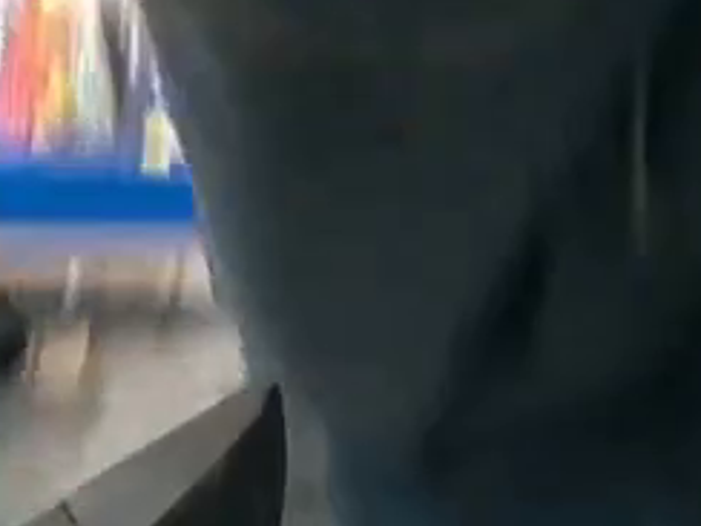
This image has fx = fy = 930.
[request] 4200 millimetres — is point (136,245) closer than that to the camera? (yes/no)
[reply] Yes
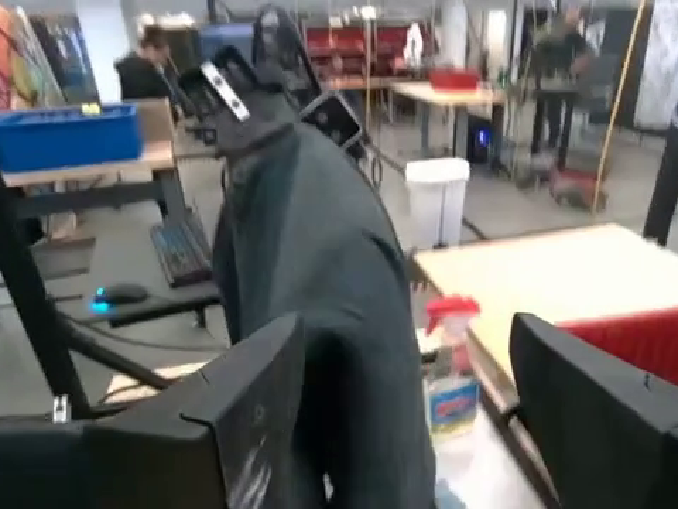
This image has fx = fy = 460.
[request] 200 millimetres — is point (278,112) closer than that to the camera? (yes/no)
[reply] No
